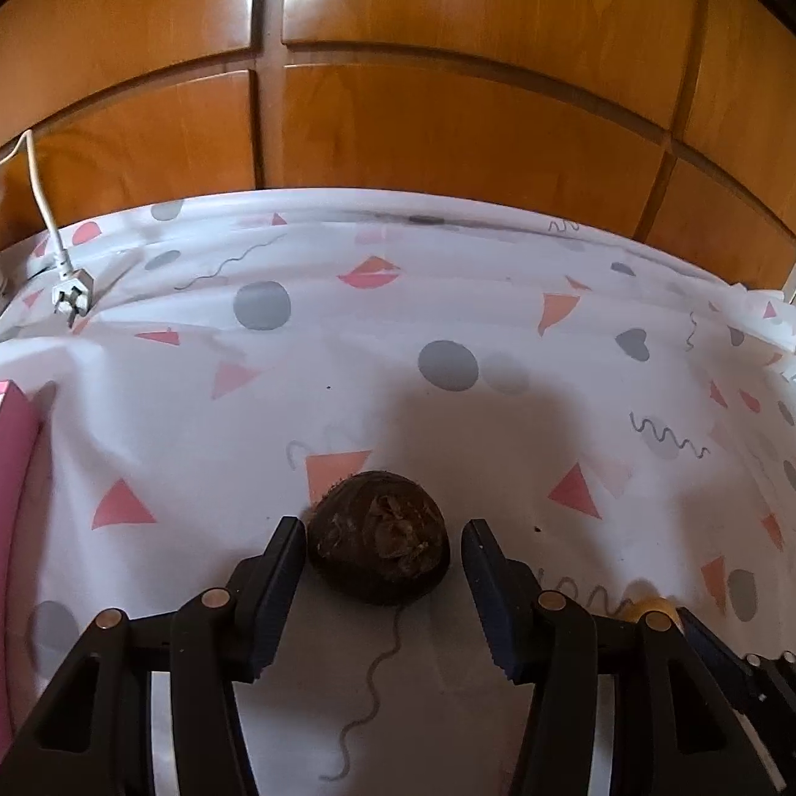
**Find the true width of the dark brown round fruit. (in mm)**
43 millimeters

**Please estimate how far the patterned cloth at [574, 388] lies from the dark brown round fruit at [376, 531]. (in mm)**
139 millimeters

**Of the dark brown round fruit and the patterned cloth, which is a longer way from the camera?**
The patterned cloth

